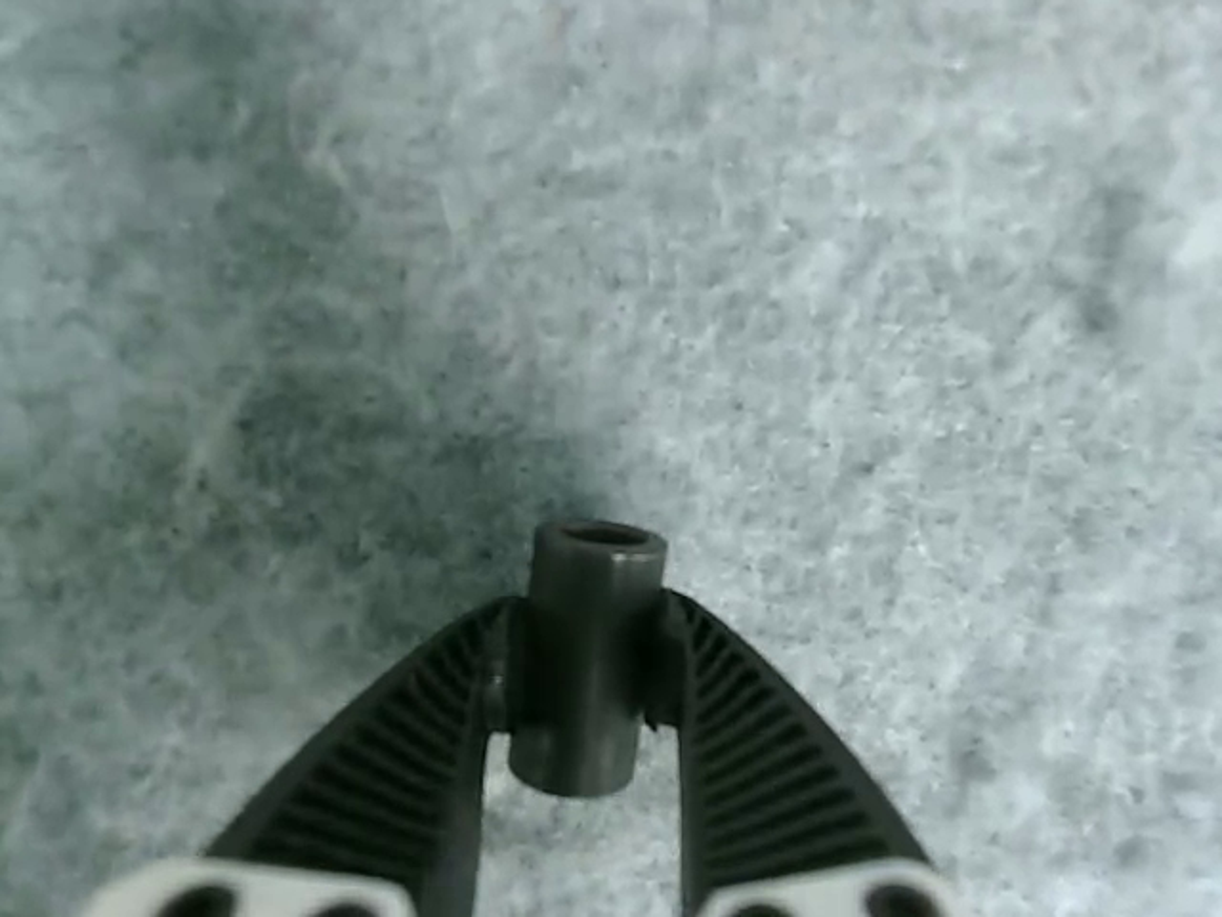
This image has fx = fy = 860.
Q1. Give the true size of the sleeve at (583,669) along its longest axis.
a. 15.8 centimeters
b. 32.2 centimeters
c. 7.7 centimeters
d. 3.8 centimeters
A1. d

Q2. depth of the sleeve at (583,669)
a. 11.6 centimeters
b. 3.2 centimeters
c. 6.1 centimeters
d. 22.0 centimeters
A2. a

Q3. I'm about to grab the sleeve at (583,669). How wide is it?
a. 6.0 centimeters
b. 2.1 centimeters
c. 3.6 centimeters
A3. b

